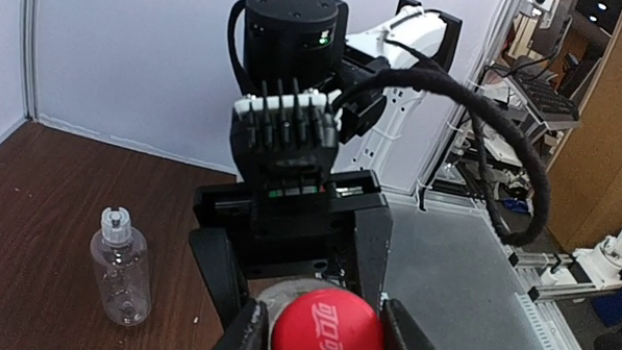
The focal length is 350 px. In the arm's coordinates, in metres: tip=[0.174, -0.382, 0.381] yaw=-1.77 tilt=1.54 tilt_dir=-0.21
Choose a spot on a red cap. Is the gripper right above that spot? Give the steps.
Red cap: at (328, 331)
Going straight down, the gripper lands at: (325, 314)
Offset right in the image ≈ -0.001 m
Offset up in the image ≈ -0.011 m
Image right, in the arm's axes = (cos(yaw), sin(yaw)) = (cos(-1.77), sin(-1.77)) = (-0.198, -0.980)
Image up, in the arm's axes = (-sin(yaw), cos(yaw)) = (0.980, -0.198)
Move = offset right × image right + offset up × image up = -0.001 × (-0.198, -0.980) + (-0.011) × (0.980, -0.198) = (-0.011, 0.003) m
Goal = tip + move = (0.174, -0.382) + (-0.011, 0.003) = (0.163, -0.379) m
Length of the move = √((-0.011)² + 0.003²) = 0.011 m
Lined up (within 0.02 m)? 0.011 < 0.02, so yes
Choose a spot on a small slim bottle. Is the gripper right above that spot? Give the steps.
Small slim bottle: at (118, 245)
Going straight down, the gripper lands at: (325, 314)
Offset right in the image ≈ -0.165 m
Offset up in the image ≈ 0.168 m
Image right, in the arm's axes = (cos(yaw), sin(yaw)) = (cos(-1.77), sin(-1.77)) = (-0.198, -0.980)
Image up, in the arm's axes = (-sin(yaw), cos(yaw)) = (0.980, -0.198)
Move = offset right × image right + offset up × image up = -0.165 × (-0.198, -0.980) + 0.168 × (0.980, -0.198) = (0.197, 0.128) m
Goal = tip + move = (0.174, -0.382) + (0.197, 0.128) = (0.371, -0.254) m
Length of the move = √(0.197² + 0.128²) = 0.235 m
Lined up (within 0.02 m)? 0.235 ≥ 0.02, so no
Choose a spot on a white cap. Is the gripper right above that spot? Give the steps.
White cap: at (116, 221)
Going straight down, the gripper lands at: (325, 314)
Offset right in the image ≈ -0.171 m
Offset up in the image ≈ 0.179 m
Image right, in the arm's axes = (cos(yaw), sin(yaw)) = (cos(-1.77), sin(-1.77)) = (-0.198, -0.980)
Image up, in the arm's axes = (-sin(yaw), cos(yaw)) = (0.980, -0.198)
Move = offset right × image right + offset up × image up = -0.171 × (-0.198, -0.980) + 0.179 × (0.980, -0.198) = (0.209, 0.132) m
Goal = tip + move = (0.174, -0.382) + (0.209, 0.132) = (0.383, -0.250) m
Length of the move = √(0.209² + 0.132²) = 0.247 m
Lined up (within 0.02 m)? 0.247 ≥ 0.02, so no
